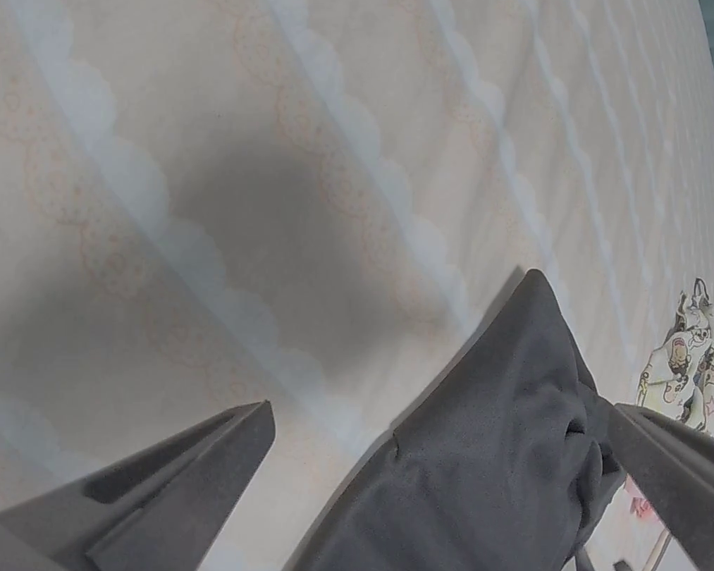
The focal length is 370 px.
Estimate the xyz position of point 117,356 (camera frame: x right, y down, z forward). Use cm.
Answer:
(-7.4, 2.3, 10.6)

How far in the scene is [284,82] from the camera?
0.116 metres

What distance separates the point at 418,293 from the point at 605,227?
0.197m

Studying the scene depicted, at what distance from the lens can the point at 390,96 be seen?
0.136 m

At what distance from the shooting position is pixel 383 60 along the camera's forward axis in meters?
0.132

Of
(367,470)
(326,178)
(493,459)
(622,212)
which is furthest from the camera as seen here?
(622,212)

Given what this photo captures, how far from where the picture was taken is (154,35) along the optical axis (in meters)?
0.093

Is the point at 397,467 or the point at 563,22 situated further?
the point at 563,22

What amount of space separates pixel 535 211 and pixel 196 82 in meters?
0.183

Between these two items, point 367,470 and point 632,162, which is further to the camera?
point 632,162

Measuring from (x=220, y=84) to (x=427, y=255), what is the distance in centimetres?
10.6

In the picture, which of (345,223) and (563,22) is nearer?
(345,223)

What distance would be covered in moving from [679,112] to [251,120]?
0.578 metres

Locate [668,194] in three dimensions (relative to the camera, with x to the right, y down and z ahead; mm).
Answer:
(382, -106, 338)

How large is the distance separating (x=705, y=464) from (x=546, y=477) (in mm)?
195

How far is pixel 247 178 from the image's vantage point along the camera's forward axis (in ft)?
0.384

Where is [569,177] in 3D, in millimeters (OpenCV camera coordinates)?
(142, -71, 210)

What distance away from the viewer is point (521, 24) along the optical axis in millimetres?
167

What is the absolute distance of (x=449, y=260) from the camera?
0.545 feet

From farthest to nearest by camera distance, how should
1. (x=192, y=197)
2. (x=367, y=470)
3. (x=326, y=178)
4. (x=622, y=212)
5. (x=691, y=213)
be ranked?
(x=691, y=213), (x=622, y=212), (x=367, y=470), (x=326, y=178), (x=192, y=197)

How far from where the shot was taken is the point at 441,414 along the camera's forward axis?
163mm

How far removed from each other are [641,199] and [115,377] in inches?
16.28

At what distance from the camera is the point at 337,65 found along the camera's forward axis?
12.4 centimetres
